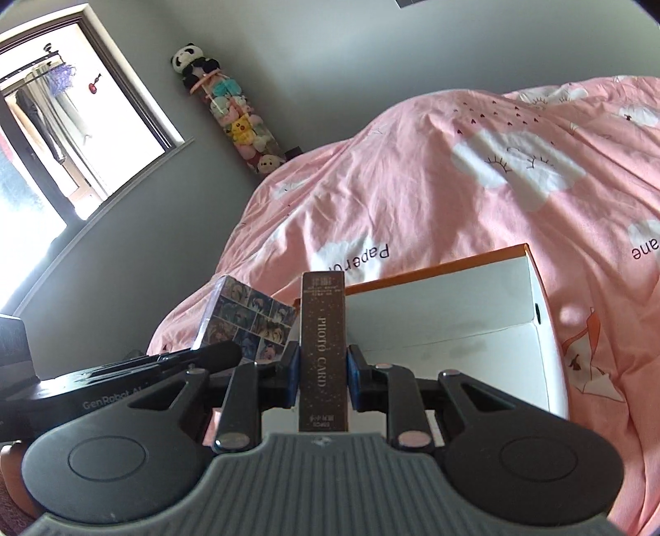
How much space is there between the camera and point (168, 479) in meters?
0.04

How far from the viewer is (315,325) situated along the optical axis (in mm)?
134

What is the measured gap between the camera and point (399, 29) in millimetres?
1323

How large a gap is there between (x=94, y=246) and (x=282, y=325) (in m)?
1.39

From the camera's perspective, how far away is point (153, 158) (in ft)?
5.44

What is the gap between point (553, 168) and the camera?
1.217 ft

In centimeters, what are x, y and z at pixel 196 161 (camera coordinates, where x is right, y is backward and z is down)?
(-78.7, -170.7, -71.9)

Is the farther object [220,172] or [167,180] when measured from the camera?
[220,172]

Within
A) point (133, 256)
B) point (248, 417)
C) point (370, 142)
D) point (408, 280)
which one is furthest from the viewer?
point (133, 256)

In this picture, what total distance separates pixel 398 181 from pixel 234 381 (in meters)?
0.49

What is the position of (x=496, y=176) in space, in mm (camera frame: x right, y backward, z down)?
(274, -419, -162)

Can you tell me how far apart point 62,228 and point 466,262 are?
5.219 feet

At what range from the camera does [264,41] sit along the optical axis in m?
1.55

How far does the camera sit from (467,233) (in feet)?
1.38

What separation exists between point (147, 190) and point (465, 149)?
1543 millimetres

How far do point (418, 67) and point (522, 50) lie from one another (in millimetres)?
677

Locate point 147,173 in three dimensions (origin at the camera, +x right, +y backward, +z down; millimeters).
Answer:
(-959, -1425, -569)

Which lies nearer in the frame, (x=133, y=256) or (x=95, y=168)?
(x=133, y=256)

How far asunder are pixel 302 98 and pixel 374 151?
156.3 cm

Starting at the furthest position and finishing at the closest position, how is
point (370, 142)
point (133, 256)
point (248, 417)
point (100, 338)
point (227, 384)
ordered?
point (133, 256) → point (100, 338) → point (370, 142) → point (227, 384) → point (248, 417)

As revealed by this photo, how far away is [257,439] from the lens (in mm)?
58

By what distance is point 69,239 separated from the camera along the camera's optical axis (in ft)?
3.47

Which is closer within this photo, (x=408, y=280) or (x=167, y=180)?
(x=408, y=280)
